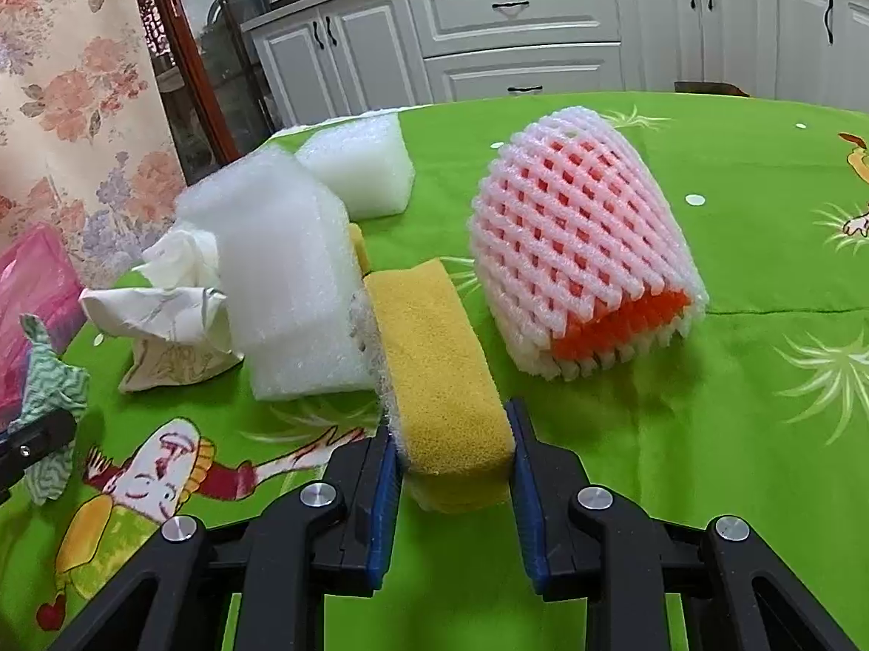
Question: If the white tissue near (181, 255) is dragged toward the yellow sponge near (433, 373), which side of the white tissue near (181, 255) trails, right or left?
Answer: Left

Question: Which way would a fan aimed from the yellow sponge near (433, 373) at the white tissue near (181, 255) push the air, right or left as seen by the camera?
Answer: Left

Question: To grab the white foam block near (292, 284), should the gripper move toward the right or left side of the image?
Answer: Left

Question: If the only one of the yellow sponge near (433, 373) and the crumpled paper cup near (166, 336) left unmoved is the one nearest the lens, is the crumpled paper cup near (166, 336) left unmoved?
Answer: No

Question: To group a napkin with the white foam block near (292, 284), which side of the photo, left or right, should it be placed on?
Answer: Left

